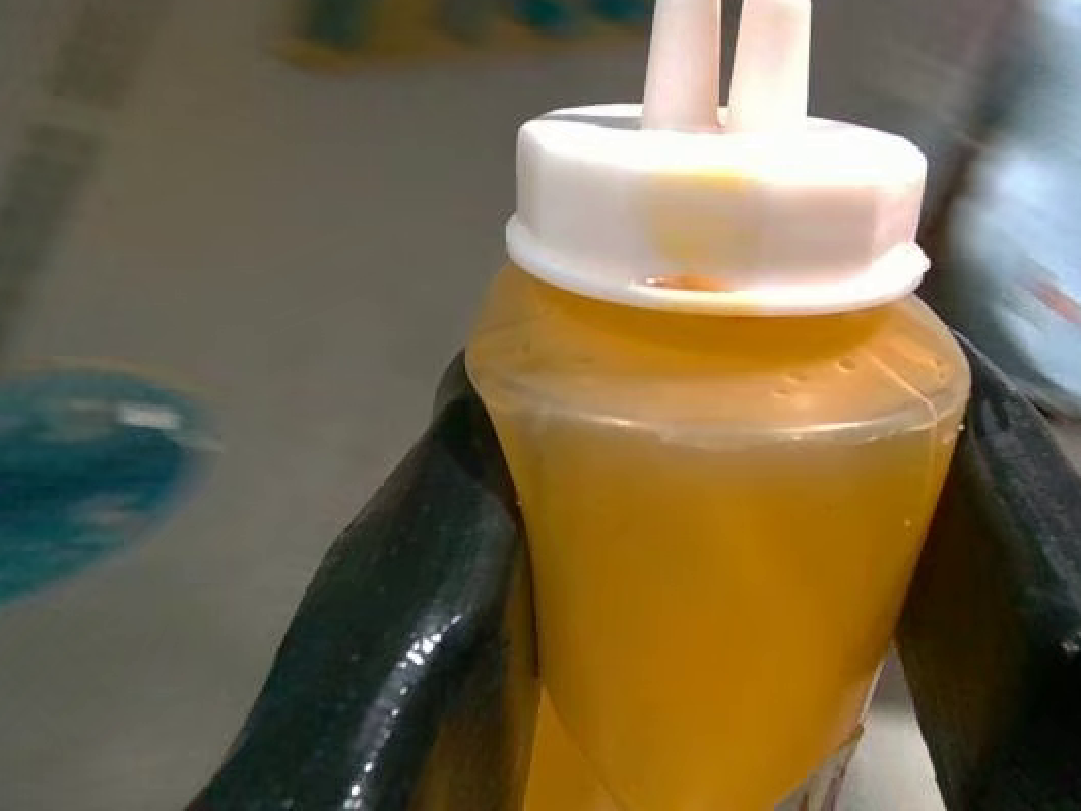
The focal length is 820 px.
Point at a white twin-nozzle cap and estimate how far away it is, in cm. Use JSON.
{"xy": [762, 210], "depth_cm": 5.9}
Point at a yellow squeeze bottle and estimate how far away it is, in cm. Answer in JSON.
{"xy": [722, 393], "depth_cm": 6.1}
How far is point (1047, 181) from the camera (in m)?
0.827
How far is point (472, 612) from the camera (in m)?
0.057
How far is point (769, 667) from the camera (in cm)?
7.0
